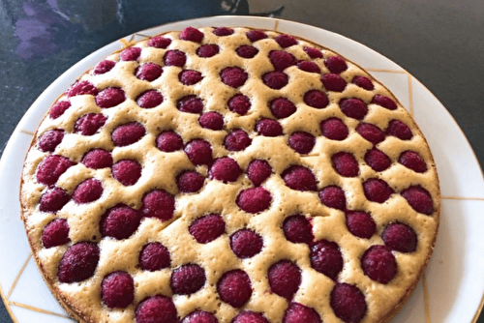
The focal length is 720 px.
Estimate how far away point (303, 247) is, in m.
0.316
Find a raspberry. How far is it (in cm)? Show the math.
Position in the image: (78, 262)
Edges: (60, 281), (96, 245)
Apparent size = sqrt((96 - 60)**2 + (281 - 245)**2) = 51 px
Actual size ~ 2.2 cm
Distance = focal length * actual size / apparent size = 720 * 2.2 / 51 = 31.1 cm
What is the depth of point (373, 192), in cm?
33.8
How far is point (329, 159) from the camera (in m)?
0.349
